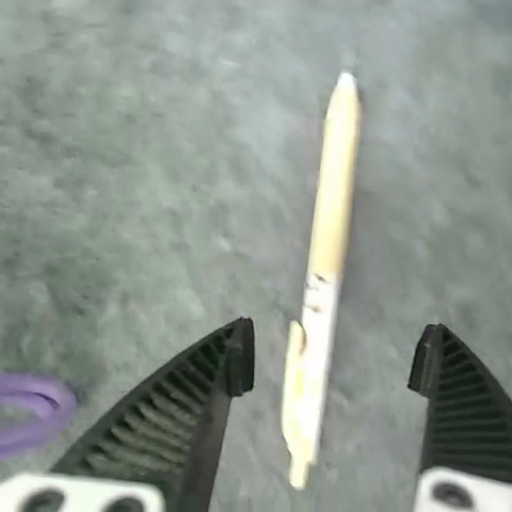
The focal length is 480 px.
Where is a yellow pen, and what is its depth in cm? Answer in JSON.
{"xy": [319, 278], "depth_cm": 16.8}
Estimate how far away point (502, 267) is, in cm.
17.7
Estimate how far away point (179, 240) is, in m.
0.176
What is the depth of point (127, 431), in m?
0.089
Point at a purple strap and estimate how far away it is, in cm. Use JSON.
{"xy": [4, 416], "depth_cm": 17.8}
